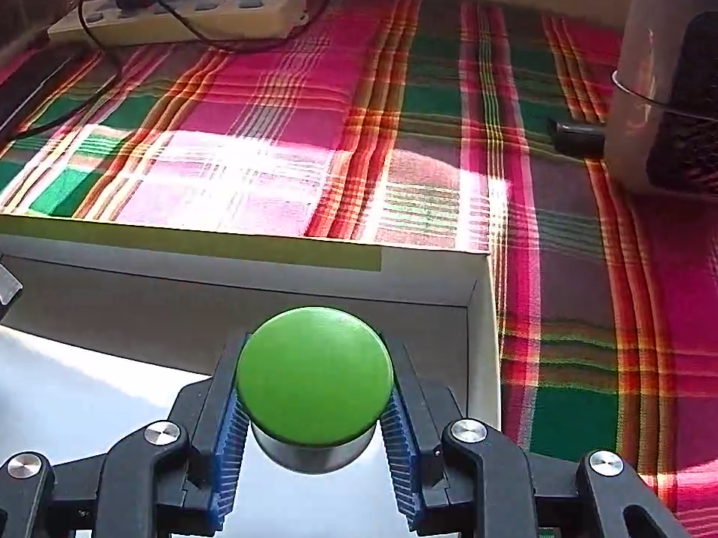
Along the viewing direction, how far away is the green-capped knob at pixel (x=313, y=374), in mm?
Looking through the camera, the green-capped knob at pixel (x=313, y=374) is about 97 mm away.
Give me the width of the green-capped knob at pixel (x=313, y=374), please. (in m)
The width of the green-capped knob at pixel (x=313, y=374) is 0.034 m.
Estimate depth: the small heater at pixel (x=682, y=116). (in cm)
The small heater at pixel (x=682, y=116) is at a depth of 15.8 cm.
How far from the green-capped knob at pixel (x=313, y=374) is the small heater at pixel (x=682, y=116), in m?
Measured point to point, the small heater at pixel (x=682, y=116) and the green-capped knob at pixel (x=313, y=374) are 0.201 m apart.
